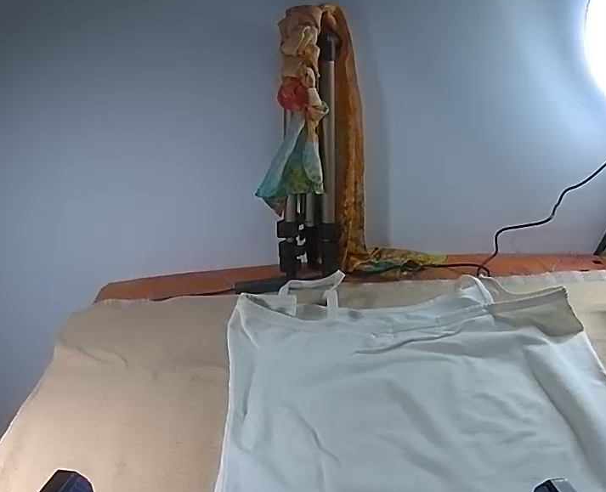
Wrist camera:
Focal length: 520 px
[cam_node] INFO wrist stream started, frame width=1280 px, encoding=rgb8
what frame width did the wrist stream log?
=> The log gives a frame width of 1280 px.
How far is point (133,363) from where the picture was taken? Tell me briefly.
=> I'd say 47.5 cm.
Where along the depth axis is point (59,324), counting from the camera? Tell me briefly.
=> About 70.4 cm.
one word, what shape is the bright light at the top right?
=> round
Is the gap between the camera and the tan blanket @ (129,415) smaller than 100 cm? (Y/N)
=> Y
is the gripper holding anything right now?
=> no, nothing
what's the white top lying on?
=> a tan cloth
